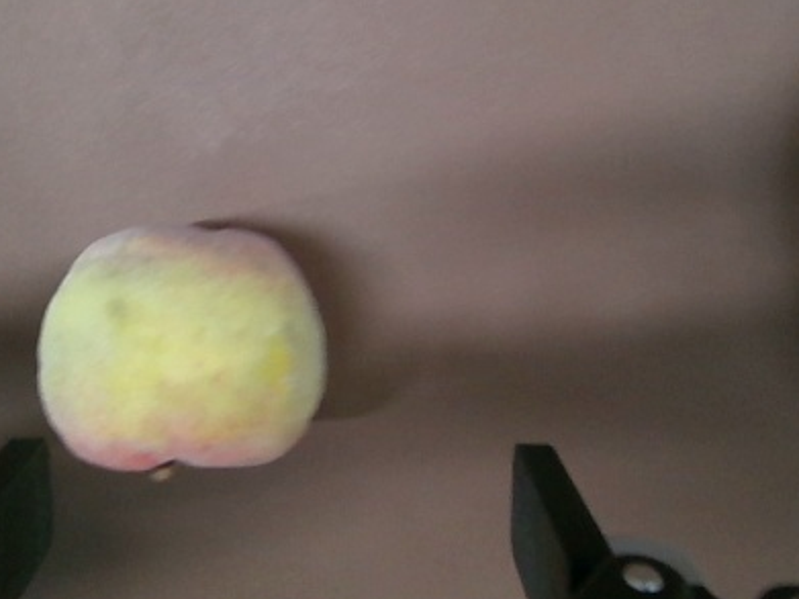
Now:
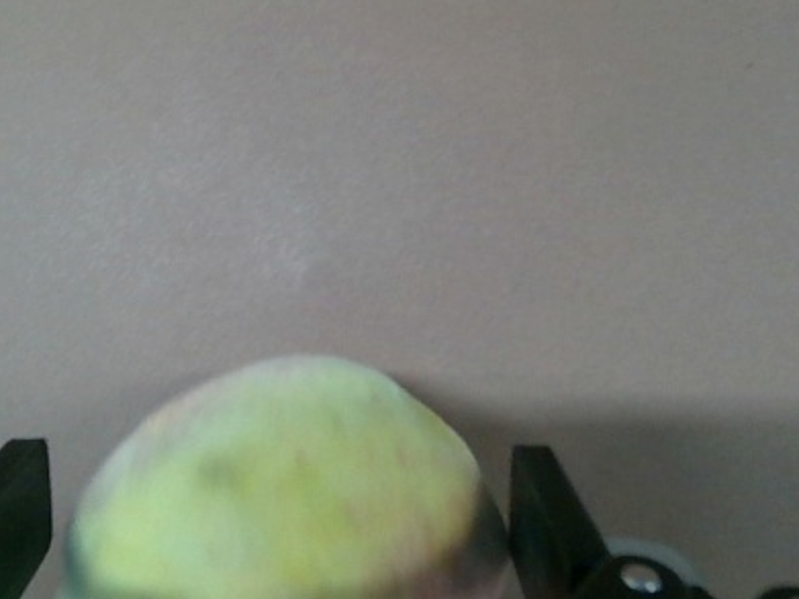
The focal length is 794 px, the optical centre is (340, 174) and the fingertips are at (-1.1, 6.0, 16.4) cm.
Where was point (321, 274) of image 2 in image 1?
[230, 148]
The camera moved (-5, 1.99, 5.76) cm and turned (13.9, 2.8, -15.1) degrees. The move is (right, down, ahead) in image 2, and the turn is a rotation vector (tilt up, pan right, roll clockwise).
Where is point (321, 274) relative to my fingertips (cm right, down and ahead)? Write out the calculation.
In image 1: (230, 148)
Lens distortion: small
Corrected for the turn = (230, 148) rotated by (-13.9, -2.8, 15.1) degrees = (173, 307)
Disparity in x = 173 - 321 = -148 px
Pixels from centre = 173 - 340 = -167 px
Depth = (focal length · move right - pixels from centre · move ahead) / disparity = (794 · (-5) - (-167) · 5.76) / (-148) = (-3970 - (-961.92)) / (-148) = -3008.08 / (-148) = 20.3 cm
Right of the camera = (x - centre x) · depth / focal length = (321 - 340) · 20.3 / 794 = -0.5 cm
Down from the camera = (y - centre y) · depth / focal length = (274 - 174) · 20.3 / 794 = 2.6 cm
From the fingertips = (right, down, depth) - fingertips = (-0.5, 2.6, 20.3) - (-1.1, 6.0, 16.4) = (0.6, -3.4, 3.9) cm
Between the fingers? no
